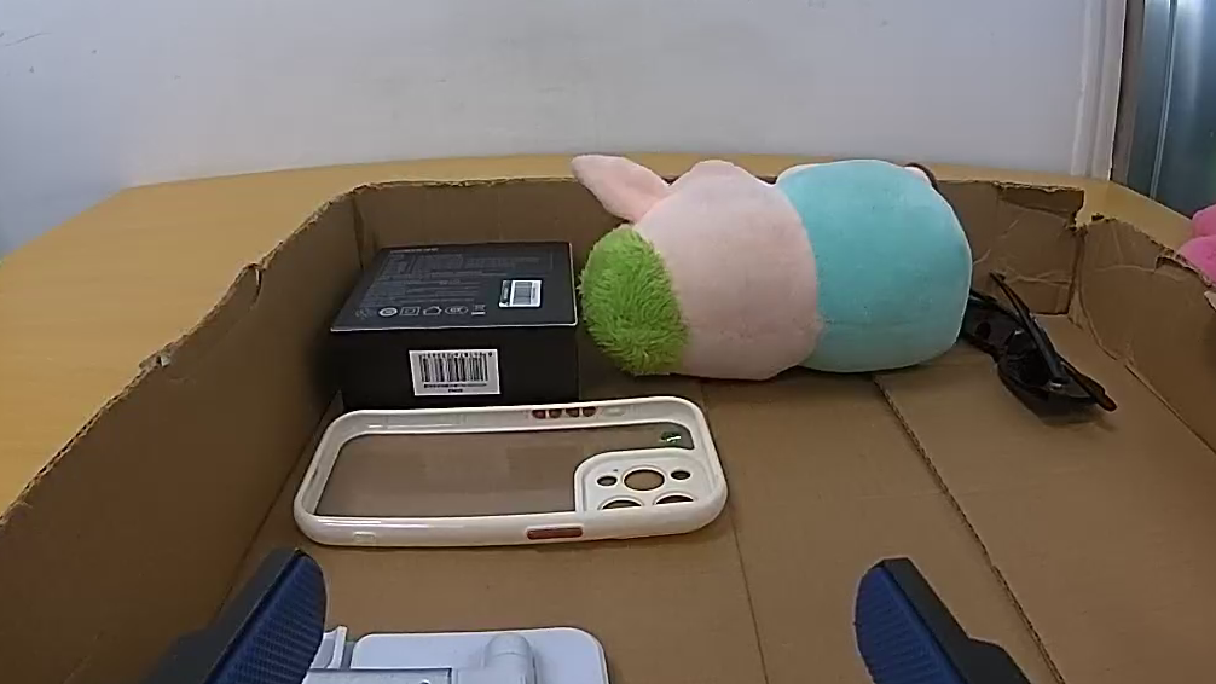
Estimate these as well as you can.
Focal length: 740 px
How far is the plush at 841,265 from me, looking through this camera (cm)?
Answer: 29.1 centimeters
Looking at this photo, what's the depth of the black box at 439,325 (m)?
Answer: 0.283 meters
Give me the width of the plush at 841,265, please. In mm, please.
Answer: 83 millimeters
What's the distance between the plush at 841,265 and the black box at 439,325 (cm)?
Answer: 16.4 centimeters
